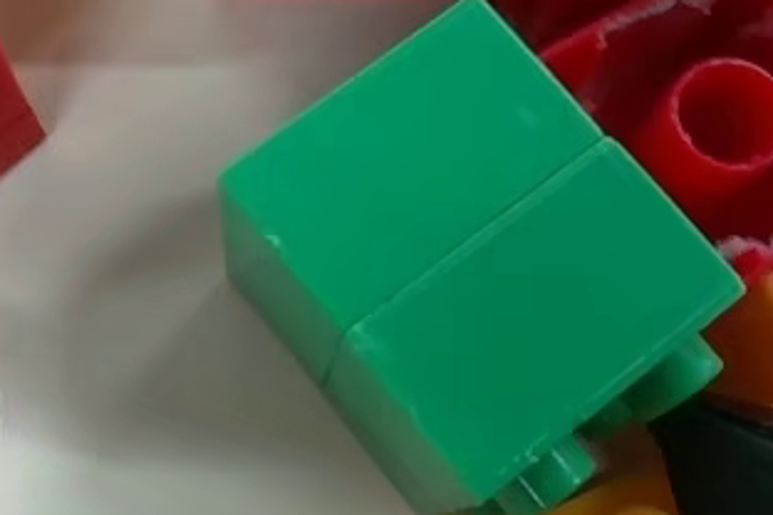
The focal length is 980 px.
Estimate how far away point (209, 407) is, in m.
0.113
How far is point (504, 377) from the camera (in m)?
0.084
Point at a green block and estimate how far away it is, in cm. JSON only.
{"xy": [390, 174], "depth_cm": 9.0}
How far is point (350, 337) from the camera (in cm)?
8.7
